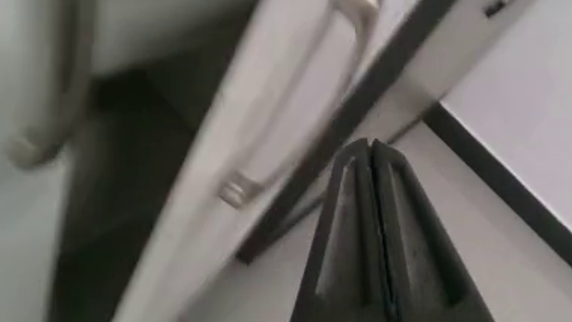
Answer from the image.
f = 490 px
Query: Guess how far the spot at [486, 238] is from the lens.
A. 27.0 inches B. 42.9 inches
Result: B. 42.9 inches
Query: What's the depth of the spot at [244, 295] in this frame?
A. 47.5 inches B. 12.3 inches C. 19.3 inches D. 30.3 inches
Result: D. 30.3 inches
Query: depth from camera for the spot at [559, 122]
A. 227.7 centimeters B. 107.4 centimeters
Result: B. 107.4 centimeters
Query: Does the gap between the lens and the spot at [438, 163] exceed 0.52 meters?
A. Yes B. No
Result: A. Yes
